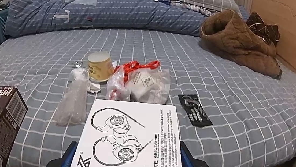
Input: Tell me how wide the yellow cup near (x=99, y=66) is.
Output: 0.070 m
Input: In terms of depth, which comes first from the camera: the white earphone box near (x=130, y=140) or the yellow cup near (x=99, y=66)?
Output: the white earphone box
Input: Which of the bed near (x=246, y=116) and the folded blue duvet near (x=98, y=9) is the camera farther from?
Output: the folded blue duvet
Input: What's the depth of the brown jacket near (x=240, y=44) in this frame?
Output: 0.613 m
